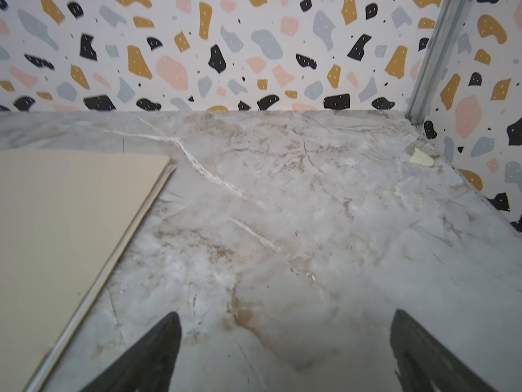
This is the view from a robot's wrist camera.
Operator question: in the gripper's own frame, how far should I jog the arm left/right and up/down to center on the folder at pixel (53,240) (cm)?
Left 22.5 centimeters and down 4.6 centimeters.
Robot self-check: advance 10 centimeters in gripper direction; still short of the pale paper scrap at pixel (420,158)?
Yes.
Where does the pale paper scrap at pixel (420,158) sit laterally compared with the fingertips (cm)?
Right 20.2 centimeters.
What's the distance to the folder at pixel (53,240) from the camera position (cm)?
~21.6 centimeters.
